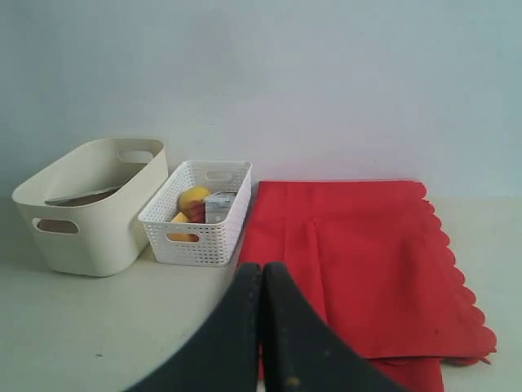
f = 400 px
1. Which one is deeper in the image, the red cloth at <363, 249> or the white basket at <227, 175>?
The white basket sits farther back.
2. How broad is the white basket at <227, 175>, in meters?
That'd be about 0.173 m.
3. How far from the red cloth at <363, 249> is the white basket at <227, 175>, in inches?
That's roughly 12.1 in.
